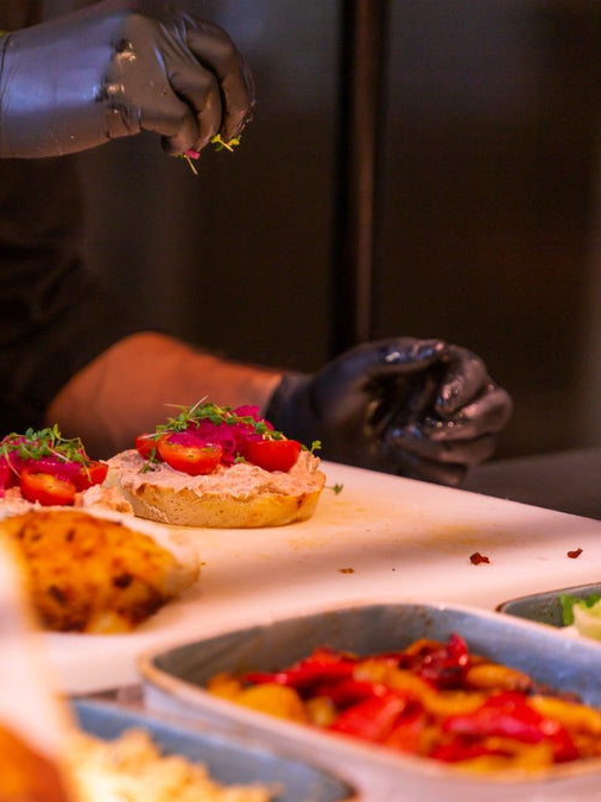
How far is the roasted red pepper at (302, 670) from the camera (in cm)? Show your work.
Edge pixels: (244, 682), (358, 656)
Actual size ≈ 4.6 cm
Apparent size = √((358 - 244)² + (682 - 656)²) = 117 px
Focal length ≈ 3550 px
Distance = focal length · actual size / apparent size = 3550 · 4.6 / 117 = 139.6 cm
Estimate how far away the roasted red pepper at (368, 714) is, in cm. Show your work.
Edge pixels: (386, 691), (354, 739)
Actual size ≈ 2.1 cm
Apparent size = √((386 - 354)² + (739 - 691)²) = 58 px
Distance = focal length · actual size / apparent size = 3550 · 2.1 / 58 = 128.5 cm
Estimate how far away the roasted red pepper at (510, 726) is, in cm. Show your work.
Edge pixels: (445, 722), (577, 755)
Actual size ≈ 5.0 cm
Apparent size = √((577 - 445)² + (755 - 722)²) = 136 px
Distance = focal length · actual size / apparent size = 3550 · 5.0 / 136 = 130.5 cm
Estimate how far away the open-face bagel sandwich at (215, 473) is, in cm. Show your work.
Edge pixels: (108, 474), (325, 474)
Actual size ≈ 10.3 cm
Apparent size = 325 - 108 = 217 px
Distance = focal length · actual size / apparent size = 3550 · 10.3 / 217 = 168.5 cm
